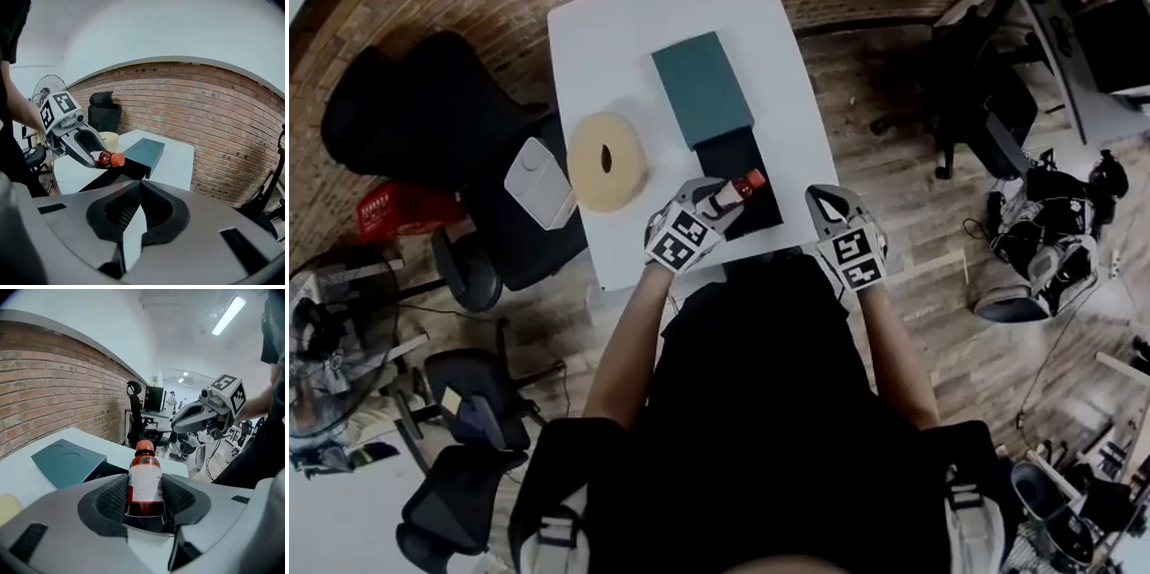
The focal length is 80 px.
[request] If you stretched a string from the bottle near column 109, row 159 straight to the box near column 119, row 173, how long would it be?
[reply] Approximately 20.2 cm.
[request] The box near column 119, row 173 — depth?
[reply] I'd estimate 35.1 cm.
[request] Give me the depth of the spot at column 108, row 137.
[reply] It's about 49.4 cm away.
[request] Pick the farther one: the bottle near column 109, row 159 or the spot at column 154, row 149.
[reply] The spot at column 154, row 149, it's more distant.
